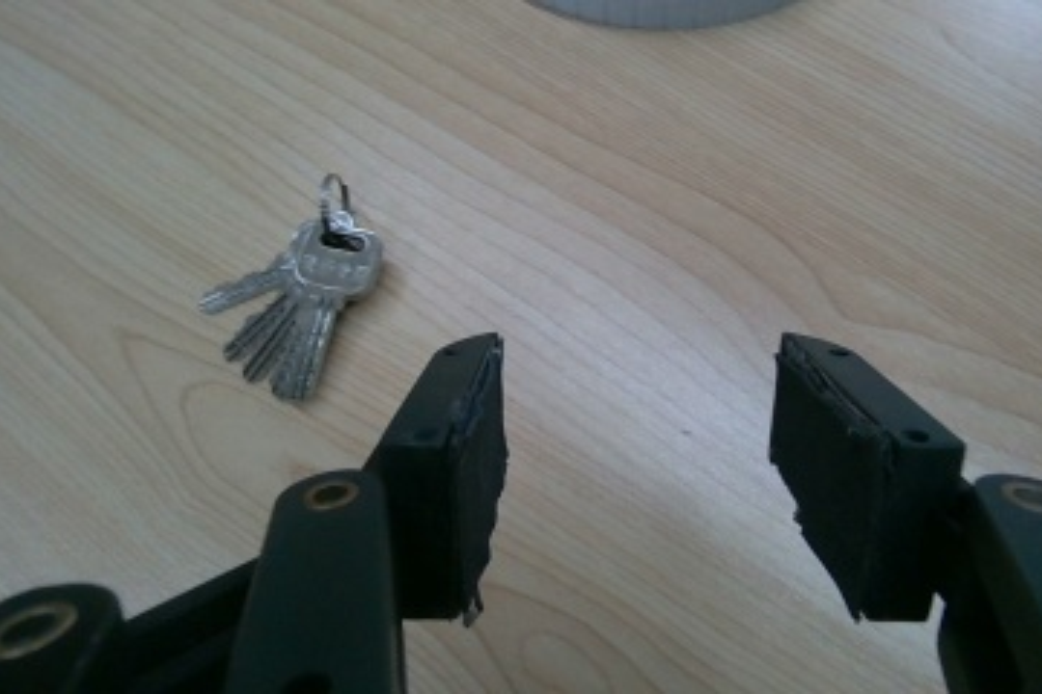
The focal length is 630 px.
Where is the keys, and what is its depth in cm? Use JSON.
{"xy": [296, 296], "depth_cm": 18.1}
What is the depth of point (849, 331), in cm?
17.8
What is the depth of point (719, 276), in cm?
18.4
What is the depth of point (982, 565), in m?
0.063
